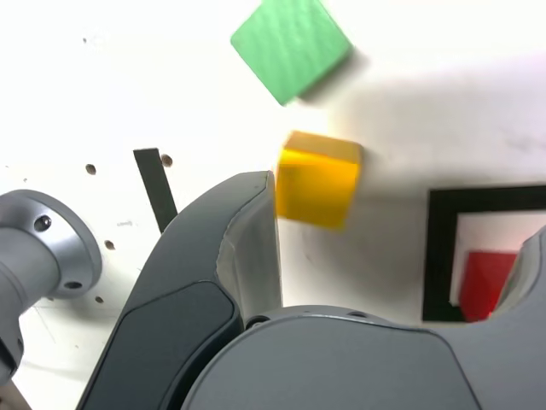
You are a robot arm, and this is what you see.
How far should the jaws open to grab the yellow cube at (317, 190), in mm?
Around 40 millimeters.
Looking at this photo, what's the depth of the red cube at (486, 283), in mm?
Around 183 millimeters.
How far apart are the green cube at (292, 47) and the red cube at (486, 283) in real space, point to point, in mm?
Around 162 millimeters.
Estimate the distance from the camera to the green cube at (292, 47). I need it in mm.
Around 144 millimeters.
depth of the yellow cube at (317, 190)
I need it in mm.
Around 171 millimeters.
